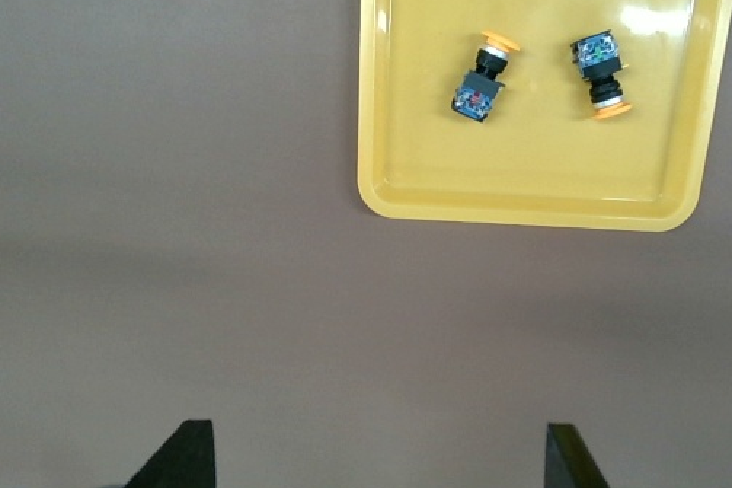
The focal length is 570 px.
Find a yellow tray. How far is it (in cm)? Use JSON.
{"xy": [543, 163], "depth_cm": 57.1}
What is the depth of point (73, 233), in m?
0.598
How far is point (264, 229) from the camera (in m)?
0.593
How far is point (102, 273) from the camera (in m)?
0.609
